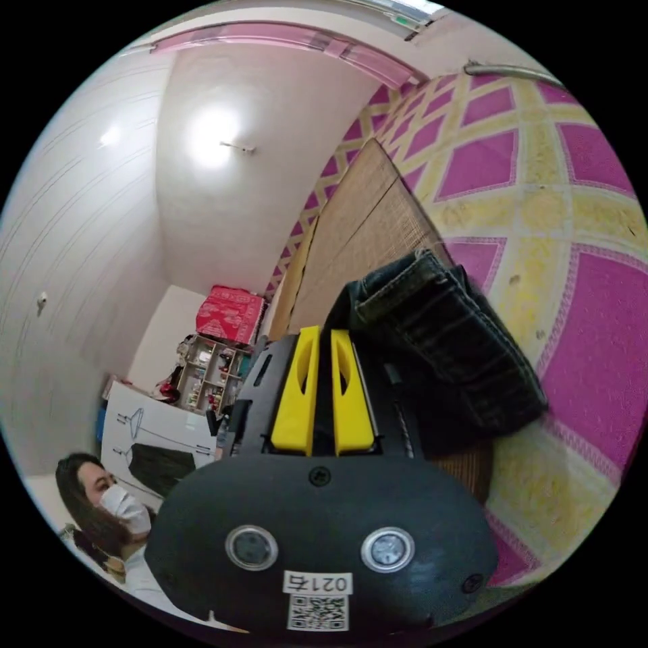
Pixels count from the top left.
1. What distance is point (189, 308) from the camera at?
Approximately 3.06 metres.
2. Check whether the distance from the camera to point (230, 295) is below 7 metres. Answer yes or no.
yes
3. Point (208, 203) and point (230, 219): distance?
I'd say 0.35 metres.
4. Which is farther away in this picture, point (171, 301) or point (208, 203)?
That would be point (171, 301).
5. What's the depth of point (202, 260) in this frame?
Around 2.56 metres.
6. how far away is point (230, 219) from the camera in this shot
Looks like 1.96 metres.
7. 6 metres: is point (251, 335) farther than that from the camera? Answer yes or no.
no
